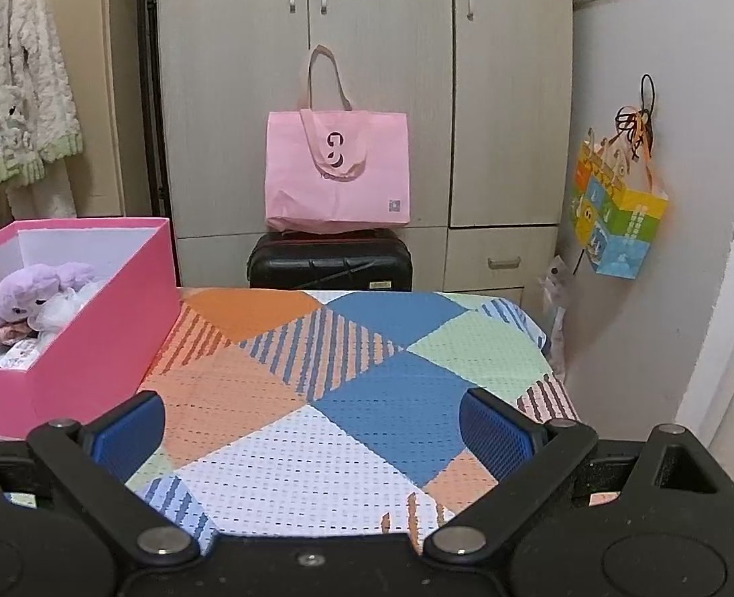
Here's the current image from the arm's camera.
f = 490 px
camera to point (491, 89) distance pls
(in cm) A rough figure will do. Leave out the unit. 117
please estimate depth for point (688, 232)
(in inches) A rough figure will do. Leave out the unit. 32
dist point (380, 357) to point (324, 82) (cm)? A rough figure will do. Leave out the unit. 85
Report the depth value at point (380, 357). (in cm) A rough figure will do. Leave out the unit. 47
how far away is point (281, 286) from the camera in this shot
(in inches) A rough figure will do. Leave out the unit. 42
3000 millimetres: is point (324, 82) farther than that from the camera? nope
